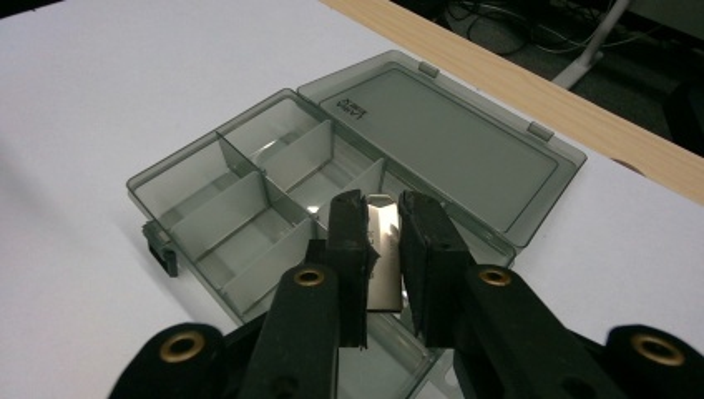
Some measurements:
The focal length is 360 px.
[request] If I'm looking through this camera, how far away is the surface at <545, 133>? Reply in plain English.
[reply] 29.2 cm or so.
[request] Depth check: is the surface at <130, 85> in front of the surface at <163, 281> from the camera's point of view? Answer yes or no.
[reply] No.
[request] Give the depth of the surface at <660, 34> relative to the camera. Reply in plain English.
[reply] 151.6 cm from the camera.
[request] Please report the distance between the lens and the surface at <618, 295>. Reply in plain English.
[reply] The depth is 23.0 cm.
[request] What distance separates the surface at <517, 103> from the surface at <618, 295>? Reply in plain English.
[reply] About 20.3 cm.
